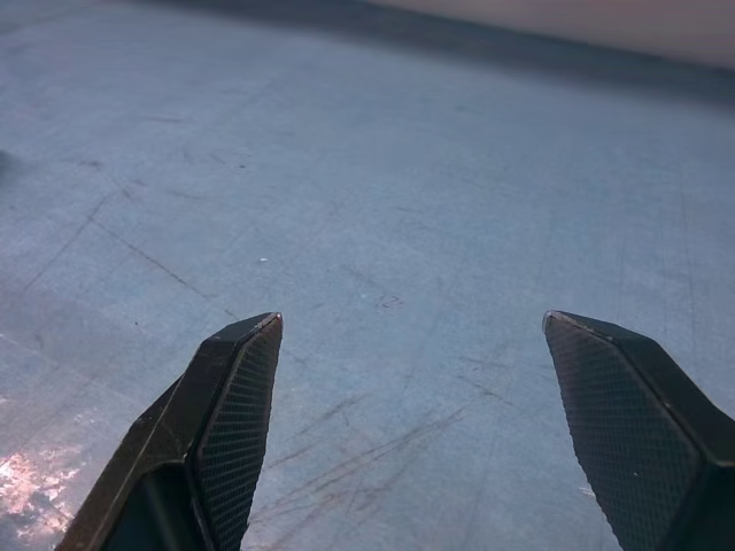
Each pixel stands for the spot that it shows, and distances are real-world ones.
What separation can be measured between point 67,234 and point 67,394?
0.10m

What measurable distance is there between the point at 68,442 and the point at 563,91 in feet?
1.33

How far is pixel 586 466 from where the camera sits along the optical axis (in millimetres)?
89

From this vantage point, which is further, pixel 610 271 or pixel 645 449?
pixel 610 271

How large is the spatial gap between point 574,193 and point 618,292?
0.266 ft

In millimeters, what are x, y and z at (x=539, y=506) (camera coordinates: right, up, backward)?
(56, -72, -143)

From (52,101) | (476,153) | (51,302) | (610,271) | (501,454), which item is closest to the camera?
(501,454)

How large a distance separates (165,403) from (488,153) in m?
0.28

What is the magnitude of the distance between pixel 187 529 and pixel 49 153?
303mm

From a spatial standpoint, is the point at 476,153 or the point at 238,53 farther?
the point at 238,53

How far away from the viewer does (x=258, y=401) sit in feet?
0.28

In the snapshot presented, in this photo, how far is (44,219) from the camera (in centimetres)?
23.6

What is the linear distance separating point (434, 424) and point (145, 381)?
4.30 inches

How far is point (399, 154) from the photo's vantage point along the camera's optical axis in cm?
29.4

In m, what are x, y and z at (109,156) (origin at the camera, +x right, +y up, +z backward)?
(-0.159, 0.078, -0.281)

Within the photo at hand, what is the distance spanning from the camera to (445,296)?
0.21 meters

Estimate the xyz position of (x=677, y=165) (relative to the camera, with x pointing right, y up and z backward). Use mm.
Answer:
(206, 76, -293)

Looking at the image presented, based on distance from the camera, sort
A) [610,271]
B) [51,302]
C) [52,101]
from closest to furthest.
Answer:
[51,302] < [610,271] < [52,101]

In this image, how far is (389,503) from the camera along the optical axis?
14.3 cm

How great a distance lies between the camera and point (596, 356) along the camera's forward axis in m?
0.08

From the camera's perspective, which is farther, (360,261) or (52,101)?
(52,101)

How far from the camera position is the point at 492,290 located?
0.687ft

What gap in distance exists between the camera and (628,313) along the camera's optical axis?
0.662 feet
